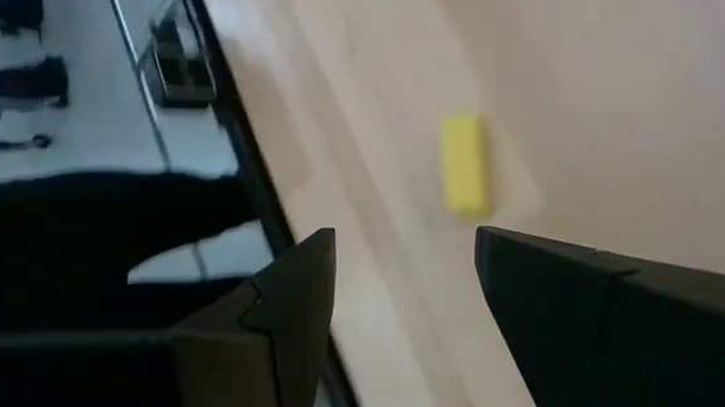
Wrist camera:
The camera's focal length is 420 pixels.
Estimate the block's real width, not how big it looks in the image. Measure in cm. Answer: Just about 2.4 cm.
So how far away from us is the block in this picture, in cm? Answer: Maybe 21.8 cm.
Roughly how long would you say the block is, in cm? Answer: Probably 5.4 cm.
